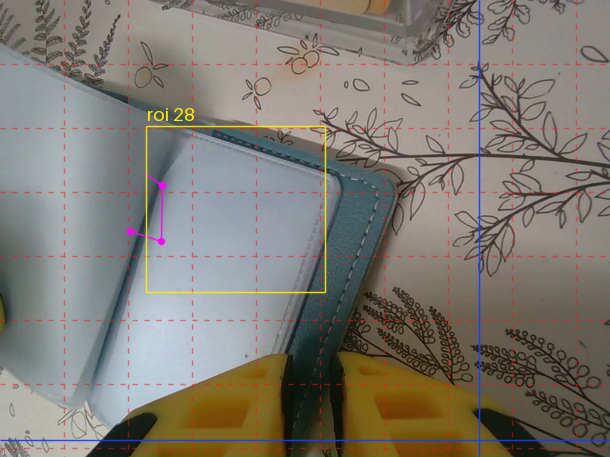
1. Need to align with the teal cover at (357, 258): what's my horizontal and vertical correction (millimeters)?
About 11 millimeters right and 27 millimeters up.
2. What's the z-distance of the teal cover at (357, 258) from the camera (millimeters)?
It's about 90 millimeters away.
